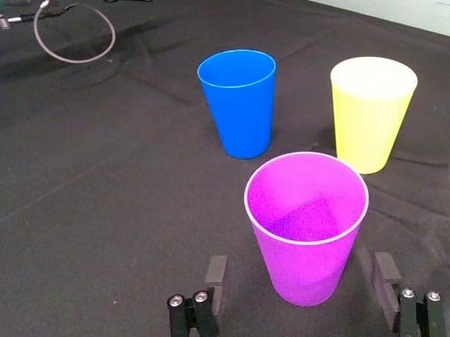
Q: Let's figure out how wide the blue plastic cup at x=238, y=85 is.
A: Approximately 0.052 m
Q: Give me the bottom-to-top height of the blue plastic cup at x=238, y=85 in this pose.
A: Approximately 0.081 m
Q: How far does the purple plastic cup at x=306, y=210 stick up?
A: Approximately 0.083 m
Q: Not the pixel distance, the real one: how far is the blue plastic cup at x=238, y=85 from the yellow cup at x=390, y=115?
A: Approximately 0.140 m
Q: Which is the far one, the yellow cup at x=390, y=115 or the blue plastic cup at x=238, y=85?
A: The blue plastic cup
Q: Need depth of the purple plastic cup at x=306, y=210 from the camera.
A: Approximately 0.230 m
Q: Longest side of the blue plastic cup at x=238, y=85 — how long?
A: Approximately 0.095 m
